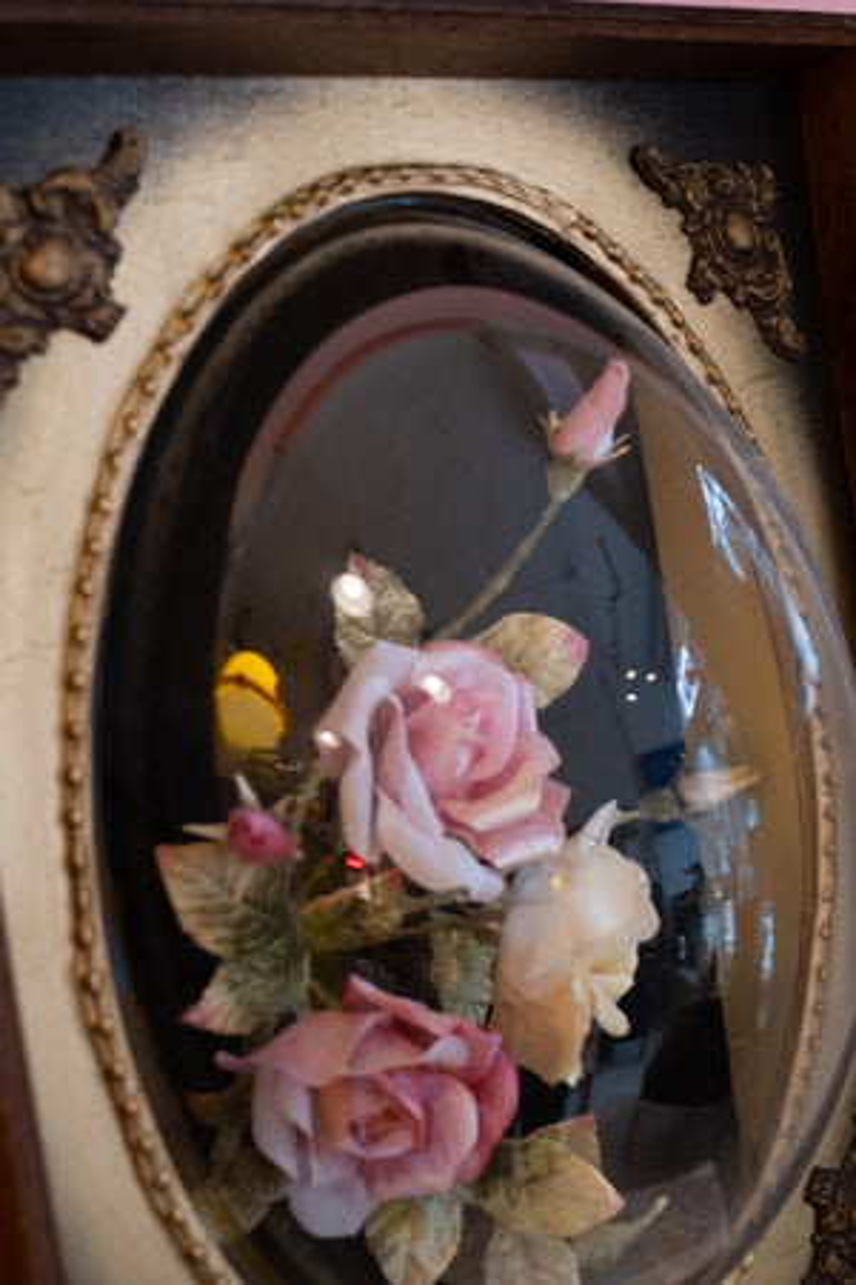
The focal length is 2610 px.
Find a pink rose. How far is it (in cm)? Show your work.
Location: (375, 1106)
Edge pixels: (255, 1135), (515, 1072)
Size in the image = sqrt((515 - 255)^2 + (1135 - 1072)^2) = 268 px
Actual size: about 6.1 cm
Distance from the camera = focal length * actual size / size in the image = 2610 * 6.1 / 268 = 59.4 cm
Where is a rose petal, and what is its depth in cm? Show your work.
Location: (440, 1137)
Edge pixels: (403, 1195), (455, 1080)
Size in the image = sqrt((455 - 403)^2 + (1195 - 1080)^2) = 126 px
Actual size: about 2.9 cm
Distance from the camera = focal length * actual size / size in the image = 2610 * 2.9 / 126 = 60.1 cm
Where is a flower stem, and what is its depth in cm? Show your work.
Location: (503, 572)
Edge pixels: (440, 638), (563, 498)
Size in the image = sqrt((563 - 440)^2 + (638 - 498)^2) = 186 px
Actual size: about 4.4 cm
Distance from the camera = focal length * actual size / size in the image = 2610 * 4.4 / 186 = 61.7 cm
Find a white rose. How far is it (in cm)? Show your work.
Location: (569, 949)
Edge pixels: (535, 1069), (612, 803)
Size in the image = sqrt((612 - 535)^2 + (1069 - 803)^2) = 277 px
Actual size: about 6.5 cm
Distance from the camera = focal length * actual size / size in the image = 2610 * 6.5 / 277 = 61.2 cm
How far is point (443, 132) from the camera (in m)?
0.670
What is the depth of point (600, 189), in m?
0.709
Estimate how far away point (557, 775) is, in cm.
62.0
